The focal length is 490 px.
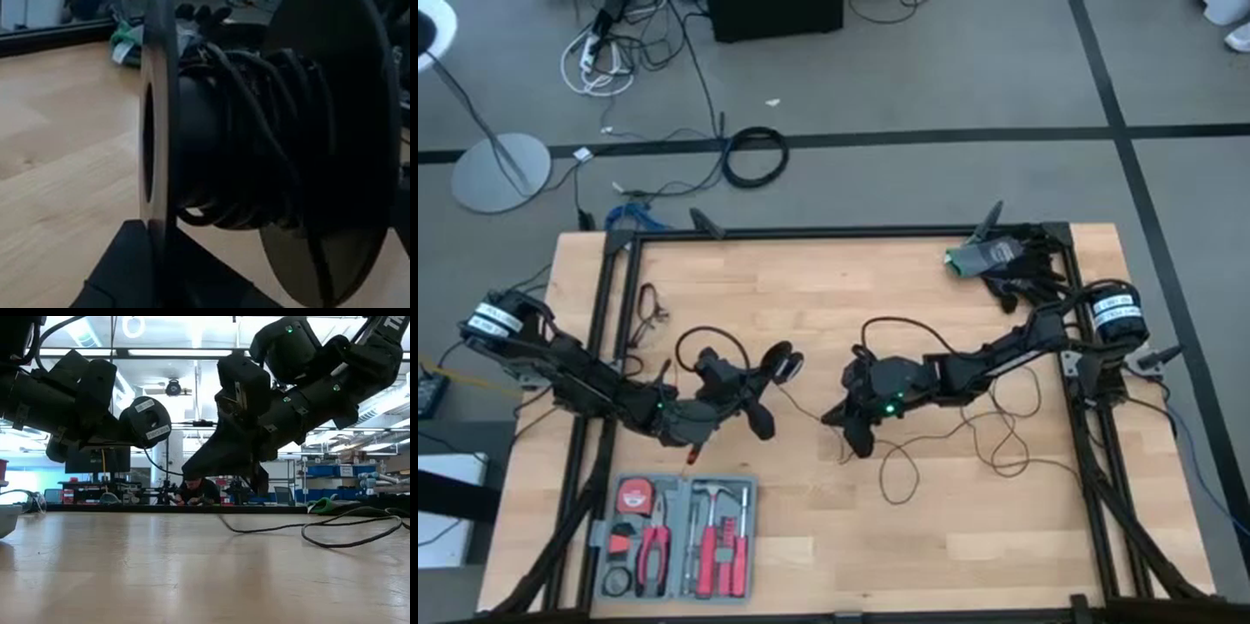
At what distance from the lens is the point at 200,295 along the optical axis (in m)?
0.074

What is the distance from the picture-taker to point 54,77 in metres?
0.458

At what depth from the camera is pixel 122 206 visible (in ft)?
1.025

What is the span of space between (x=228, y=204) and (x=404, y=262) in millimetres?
281

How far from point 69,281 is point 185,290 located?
183 millimetres

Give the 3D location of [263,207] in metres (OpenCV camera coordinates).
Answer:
(0.013, 0.012, 0.115)

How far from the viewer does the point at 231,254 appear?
0.305 metres

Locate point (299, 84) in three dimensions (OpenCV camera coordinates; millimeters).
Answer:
(21, -15, 116)

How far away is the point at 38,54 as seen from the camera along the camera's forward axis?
1.619 ft

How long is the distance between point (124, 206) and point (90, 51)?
28.7 centimetres

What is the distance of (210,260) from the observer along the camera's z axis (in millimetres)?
88

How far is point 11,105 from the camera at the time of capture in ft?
1.257

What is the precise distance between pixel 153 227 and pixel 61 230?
19.1 cm

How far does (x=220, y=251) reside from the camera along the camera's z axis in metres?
0.304

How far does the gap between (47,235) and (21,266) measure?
3.0cm

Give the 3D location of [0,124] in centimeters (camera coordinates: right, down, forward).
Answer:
(-15.7, -2.3, 35.5)

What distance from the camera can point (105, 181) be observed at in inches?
13.03
